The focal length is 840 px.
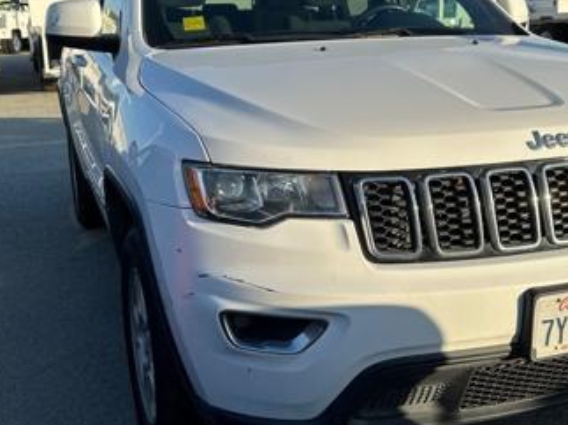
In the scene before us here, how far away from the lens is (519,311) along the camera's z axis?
2.07m

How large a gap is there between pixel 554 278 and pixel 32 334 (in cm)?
265

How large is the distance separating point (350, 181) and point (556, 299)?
0.60m

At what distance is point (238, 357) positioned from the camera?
209 cm

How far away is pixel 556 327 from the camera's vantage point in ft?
6.88

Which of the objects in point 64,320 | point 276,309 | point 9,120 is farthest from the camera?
point 9,120

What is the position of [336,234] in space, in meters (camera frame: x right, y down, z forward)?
(0.13, 0.05, 2.06)

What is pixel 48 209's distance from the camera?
6329mm

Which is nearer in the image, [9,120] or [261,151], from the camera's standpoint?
[261,151]

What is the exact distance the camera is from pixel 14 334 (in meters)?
3.98

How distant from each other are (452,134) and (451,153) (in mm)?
56

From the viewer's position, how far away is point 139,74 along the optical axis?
114 inches

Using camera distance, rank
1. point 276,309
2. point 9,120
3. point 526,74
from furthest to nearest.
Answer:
point 9,120, point 526,74, point 276,309

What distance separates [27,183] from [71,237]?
201 centimetres

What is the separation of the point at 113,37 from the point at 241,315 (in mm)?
1723

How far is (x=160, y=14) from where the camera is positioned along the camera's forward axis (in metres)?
3.31

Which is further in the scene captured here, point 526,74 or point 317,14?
point 317,14

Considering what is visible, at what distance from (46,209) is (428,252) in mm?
4740

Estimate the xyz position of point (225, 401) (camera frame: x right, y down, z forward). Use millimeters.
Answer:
(-145, 479, 2151)

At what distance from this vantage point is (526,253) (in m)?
2.12

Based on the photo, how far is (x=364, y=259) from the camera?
2.05 meters

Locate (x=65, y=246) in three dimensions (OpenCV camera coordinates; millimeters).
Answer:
(-1346, 212, 5339)

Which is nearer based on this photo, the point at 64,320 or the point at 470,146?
the point at 470,146
